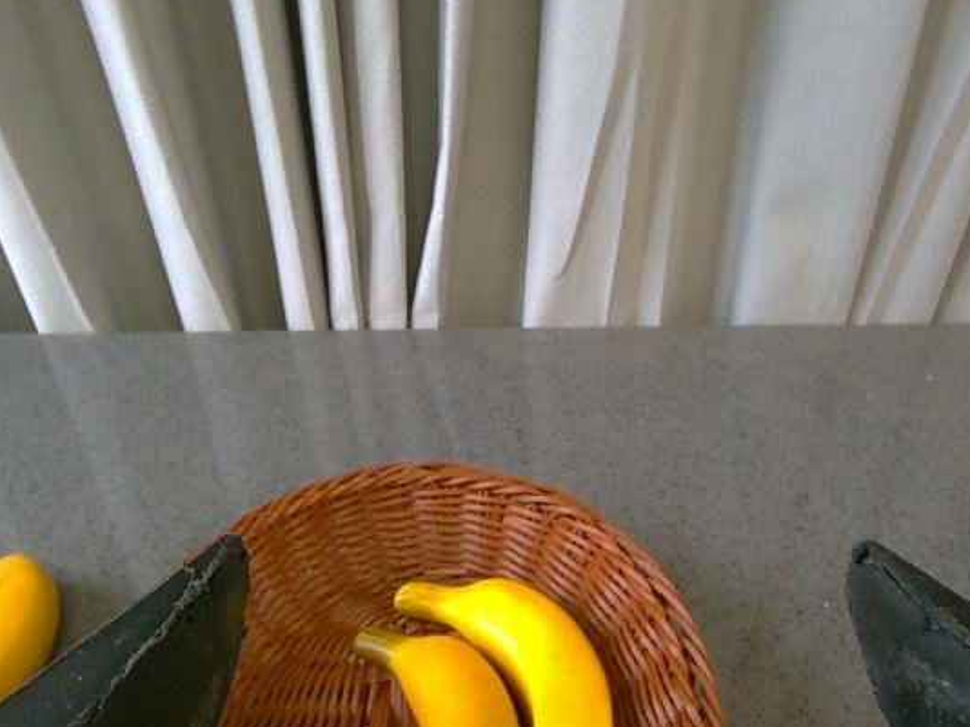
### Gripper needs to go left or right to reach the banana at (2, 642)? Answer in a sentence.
The banana at (2, 642) is positioned to the gripper's left.

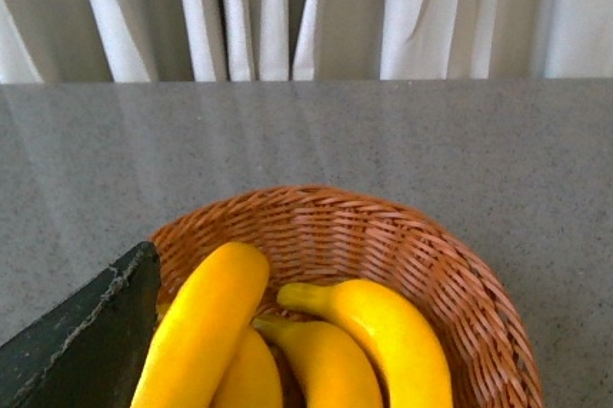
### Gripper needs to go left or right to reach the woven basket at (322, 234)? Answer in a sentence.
The woven basket at (322, 234) is positioned to the gripper's left.

